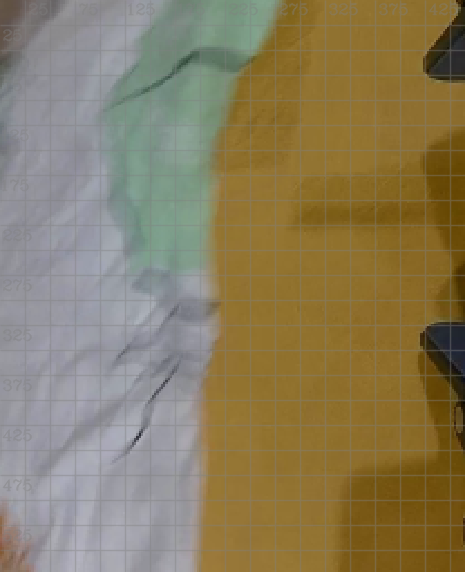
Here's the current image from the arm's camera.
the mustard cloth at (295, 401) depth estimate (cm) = 18.7
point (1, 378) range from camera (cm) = 42.4
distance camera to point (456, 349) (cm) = 11.2
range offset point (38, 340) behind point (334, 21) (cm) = 17.8
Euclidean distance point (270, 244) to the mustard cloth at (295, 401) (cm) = 6.5
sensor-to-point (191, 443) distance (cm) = 23.7
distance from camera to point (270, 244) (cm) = 21.1
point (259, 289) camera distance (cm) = 21.1
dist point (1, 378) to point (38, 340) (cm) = 8.5
